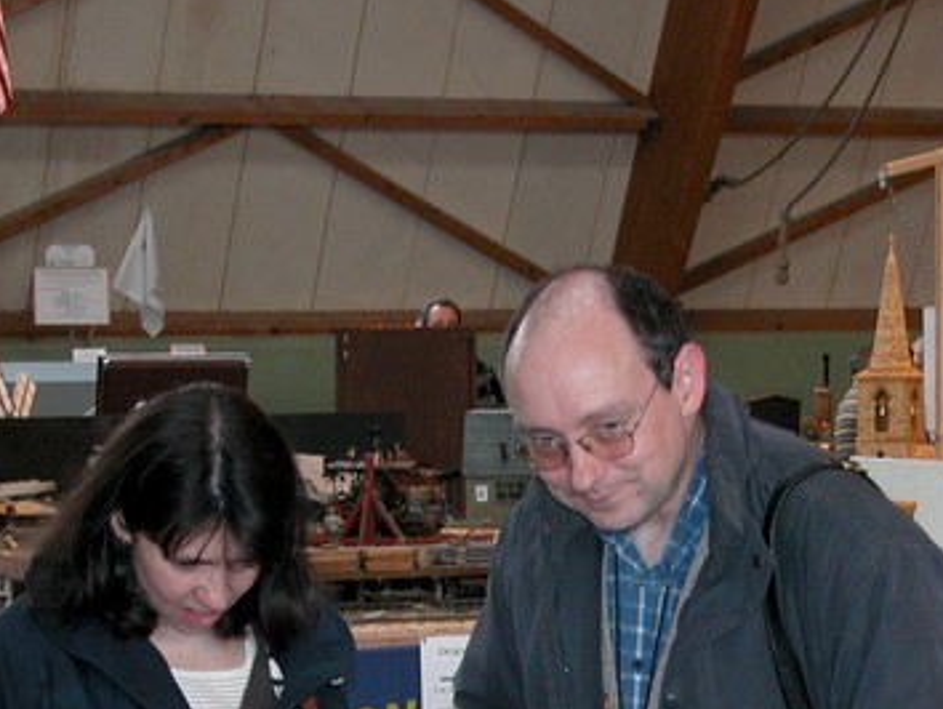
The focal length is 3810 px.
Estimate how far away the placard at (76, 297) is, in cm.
1640.0
